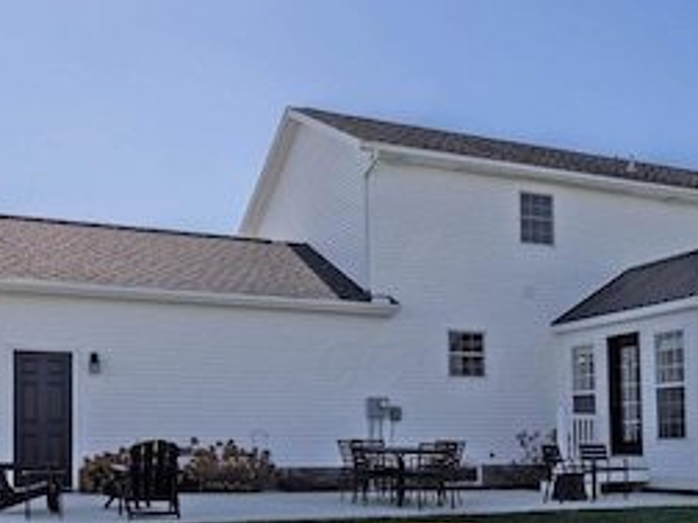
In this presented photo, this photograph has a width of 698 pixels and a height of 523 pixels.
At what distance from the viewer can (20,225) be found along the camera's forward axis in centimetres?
1755

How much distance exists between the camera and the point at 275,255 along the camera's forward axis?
723 inches

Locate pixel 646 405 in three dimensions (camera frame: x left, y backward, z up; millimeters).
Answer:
(-4357, -14658, -2094)

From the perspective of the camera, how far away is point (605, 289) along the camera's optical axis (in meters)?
17.5

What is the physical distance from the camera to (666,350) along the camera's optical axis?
47.1ft

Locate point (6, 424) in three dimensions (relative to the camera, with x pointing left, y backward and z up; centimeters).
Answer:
(457, -1466, -225)

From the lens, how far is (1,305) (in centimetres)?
1481

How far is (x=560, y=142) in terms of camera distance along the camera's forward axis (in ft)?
70.2

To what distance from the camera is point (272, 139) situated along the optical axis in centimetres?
2063

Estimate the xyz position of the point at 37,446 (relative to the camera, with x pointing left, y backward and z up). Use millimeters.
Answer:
(4247, -14849, -2593)

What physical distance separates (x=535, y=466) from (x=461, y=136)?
6.56 meters

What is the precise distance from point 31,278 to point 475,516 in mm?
7393

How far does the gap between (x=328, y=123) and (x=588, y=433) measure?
7053 millimetres

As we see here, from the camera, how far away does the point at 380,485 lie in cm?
1365

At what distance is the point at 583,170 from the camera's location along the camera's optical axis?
18506mm

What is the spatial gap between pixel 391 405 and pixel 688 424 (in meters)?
4.84
